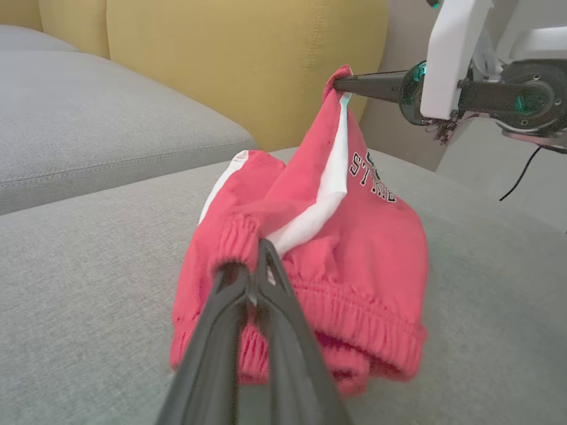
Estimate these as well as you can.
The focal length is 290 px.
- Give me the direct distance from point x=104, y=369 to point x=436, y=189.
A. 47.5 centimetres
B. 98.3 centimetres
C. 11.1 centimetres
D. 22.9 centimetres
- A.
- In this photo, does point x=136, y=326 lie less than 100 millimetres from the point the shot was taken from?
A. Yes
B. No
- B.
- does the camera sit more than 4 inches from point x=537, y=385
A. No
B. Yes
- B.
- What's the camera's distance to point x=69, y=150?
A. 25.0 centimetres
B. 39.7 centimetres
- B.
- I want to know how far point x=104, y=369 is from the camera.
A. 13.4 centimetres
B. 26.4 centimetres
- A.
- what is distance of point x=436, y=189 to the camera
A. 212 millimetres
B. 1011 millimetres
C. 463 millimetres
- C.
